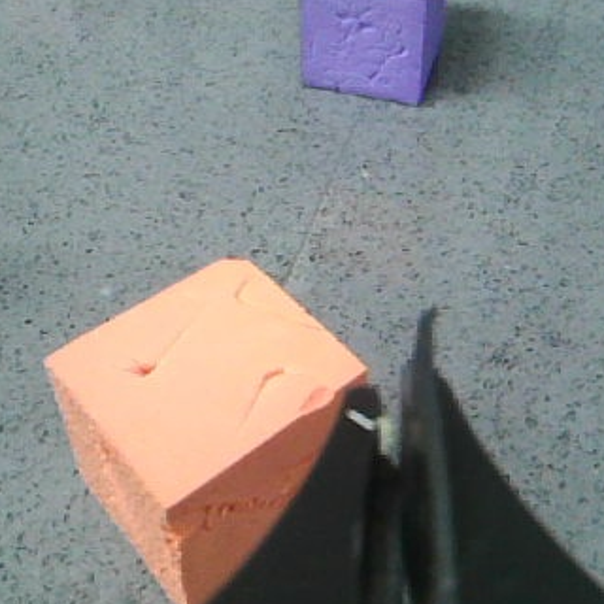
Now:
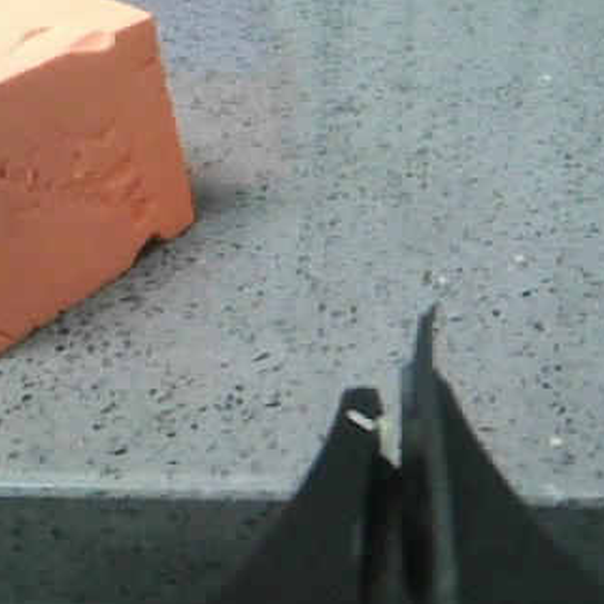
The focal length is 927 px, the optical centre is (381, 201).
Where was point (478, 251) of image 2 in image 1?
hidden
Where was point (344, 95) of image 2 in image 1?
[499, 339]
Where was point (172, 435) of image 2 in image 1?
out of view
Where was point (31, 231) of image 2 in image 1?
[243, 540]
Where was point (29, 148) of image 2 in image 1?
[255, 489]
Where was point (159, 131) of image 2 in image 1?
hidden
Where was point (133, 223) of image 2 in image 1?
hidden
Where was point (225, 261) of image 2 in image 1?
hidden
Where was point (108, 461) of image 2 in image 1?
out of view
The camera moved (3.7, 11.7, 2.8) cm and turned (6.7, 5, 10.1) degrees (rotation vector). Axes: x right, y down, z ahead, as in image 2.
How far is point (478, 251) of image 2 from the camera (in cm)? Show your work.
Match in image 1: hidden, so can't triangulate
Depth by eye ≈ 23.0 cm
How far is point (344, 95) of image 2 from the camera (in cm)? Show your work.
Match in image 1: (499, 339)
Lens distortion: small
With the camera's turn undone = (499, 339) rotated by (-6.7, -5, -10.1) degrees = (452, 434)
Shift in y = 434 − 95 = 339 px
Pixels from centre = 434 − 201 = 233 px
Depth = (focal length × move down − pixels from centre × move ahead) / shift = (927 × 11.7 − 233 × 2.8) / 339 = (10845.9 − 652.4) / 339 = 10193.5 / 339 = 30.1 cm
